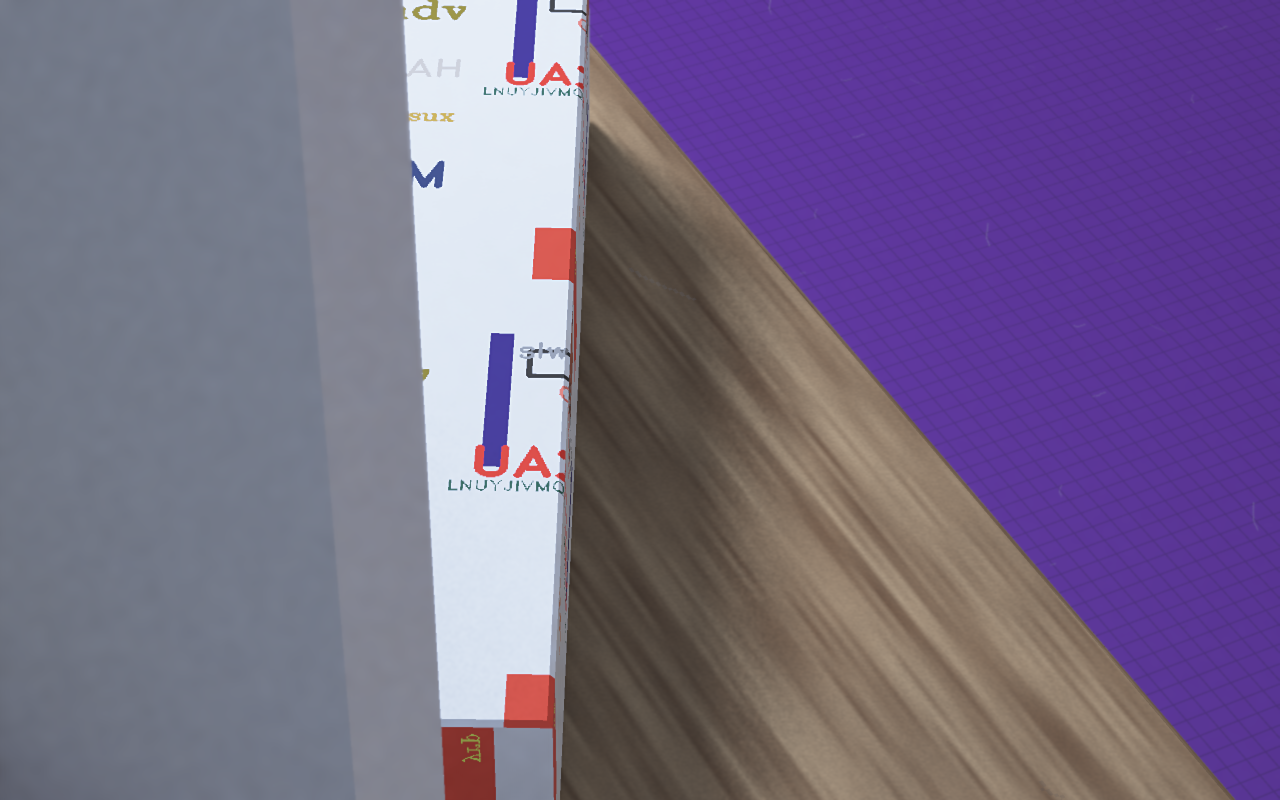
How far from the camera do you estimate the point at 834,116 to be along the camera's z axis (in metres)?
2.084

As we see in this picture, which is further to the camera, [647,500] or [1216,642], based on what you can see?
[1216,642]

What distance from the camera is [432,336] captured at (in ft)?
1.593

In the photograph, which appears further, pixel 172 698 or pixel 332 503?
pixel 172 698

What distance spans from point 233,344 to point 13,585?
0.057 m

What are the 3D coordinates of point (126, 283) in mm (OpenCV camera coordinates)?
(-42, -10, 247)

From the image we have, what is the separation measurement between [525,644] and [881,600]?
0.085 metres

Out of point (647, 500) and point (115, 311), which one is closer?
point (115, 311)

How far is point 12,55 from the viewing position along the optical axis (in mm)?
239

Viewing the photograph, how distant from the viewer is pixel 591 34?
2.158 metres

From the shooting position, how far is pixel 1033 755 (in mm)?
470

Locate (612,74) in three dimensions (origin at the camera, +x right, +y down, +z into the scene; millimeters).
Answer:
(-6, -66, 609)

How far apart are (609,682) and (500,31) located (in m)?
0.135

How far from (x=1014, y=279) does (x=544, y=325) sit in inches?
58.49

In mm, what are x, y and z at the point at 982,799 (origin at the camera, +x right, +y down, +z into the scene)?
(53, 62, 463)

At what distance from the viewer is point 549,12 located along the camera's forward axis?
1.825 feet

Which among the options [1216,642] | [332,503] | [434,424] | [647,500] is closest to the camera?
[332,503]

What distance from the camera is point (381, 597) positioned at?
0.259 meters

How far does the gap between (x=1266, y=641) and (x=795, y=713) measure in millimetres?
1274

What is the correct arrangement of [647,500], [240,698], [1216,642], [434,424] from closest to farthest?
1. [240,698]
2. [434,424]
3. [647,500]
4. [1216,642]

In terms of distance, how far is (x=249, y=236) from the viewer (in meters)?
0.232

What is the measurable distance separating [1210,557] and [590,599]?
4.285 feet

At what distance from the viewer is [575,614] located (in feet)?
1.618
